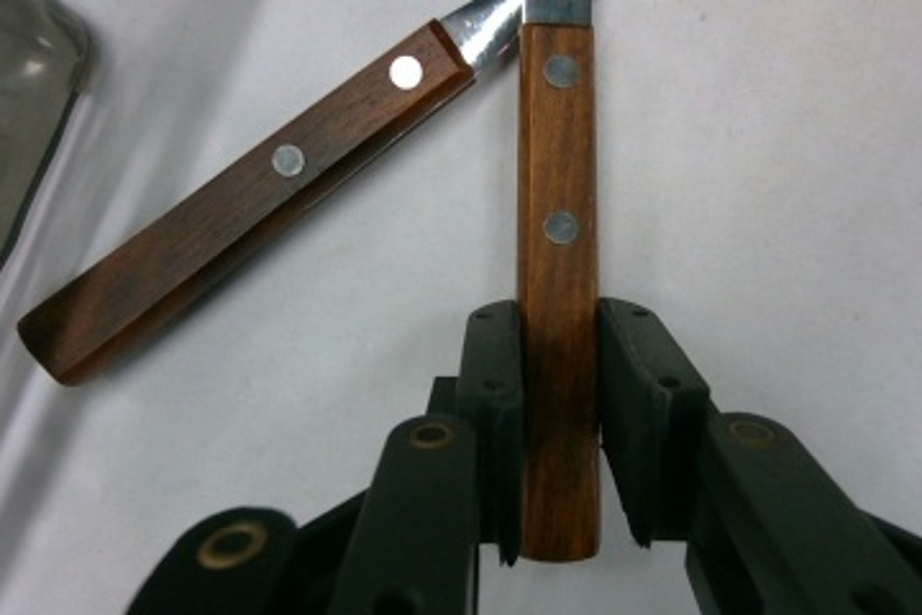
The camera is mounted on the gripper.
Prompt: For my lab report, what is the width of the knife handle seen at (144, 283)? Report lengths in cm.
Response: approximately 1.4 centimetres

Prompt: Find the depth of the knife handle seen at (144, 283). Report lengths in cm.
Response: approximately 10.2 centimetres

